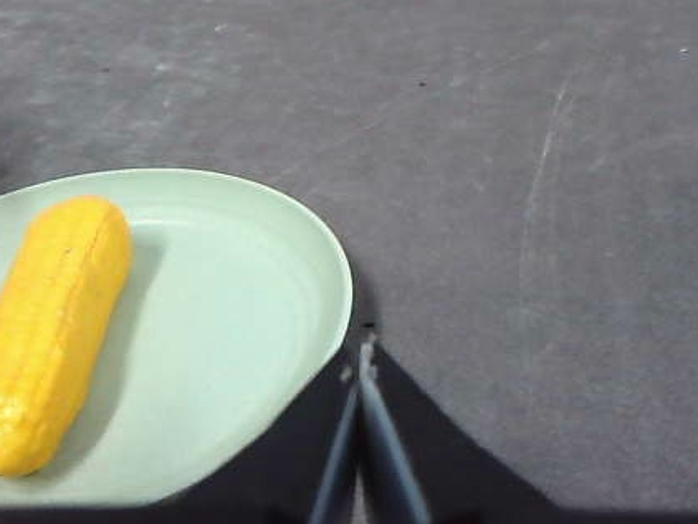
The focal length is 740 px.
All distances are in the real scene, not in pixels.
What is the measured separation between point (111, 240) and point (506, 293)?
0.557ft

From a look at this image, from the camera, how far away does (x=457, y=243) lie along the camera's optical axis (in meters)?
0.36

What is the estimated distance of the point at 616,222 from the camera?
36.6 cm

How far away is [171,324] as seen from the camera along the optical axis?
311mm

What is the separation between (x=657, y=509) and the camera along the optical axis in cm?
24.1

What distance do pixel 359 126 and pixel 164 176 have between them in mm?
138

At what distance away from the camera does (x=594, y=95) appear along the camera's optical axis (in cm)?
48.0

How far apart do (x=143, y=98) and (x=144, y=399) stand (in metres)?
0.27

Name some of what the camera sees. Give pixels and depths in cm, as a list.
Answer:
- plate (234, 304): 31.8 cm
- corn (52, 329): 26.0 cm

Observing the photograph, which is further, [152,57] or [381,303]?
[152,57]

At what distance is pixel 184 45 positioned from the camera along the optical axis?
56.7 cm

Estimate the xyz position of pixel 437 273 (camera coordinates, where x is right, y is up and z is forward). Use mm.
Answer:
(40, -5, 338)

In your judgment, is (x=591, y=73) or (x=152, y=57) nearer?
(x=591, y=73)

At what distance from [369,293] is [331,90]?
0.21 m

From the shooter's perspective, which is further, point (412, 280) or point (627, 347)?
point (412, 280)

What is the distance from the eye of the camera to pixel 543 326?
0.31 m

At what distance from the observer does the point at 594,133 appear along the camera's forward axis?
1.438ft

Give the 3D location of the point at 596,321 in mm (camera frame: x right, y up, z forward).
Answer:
(102, -25, 310)
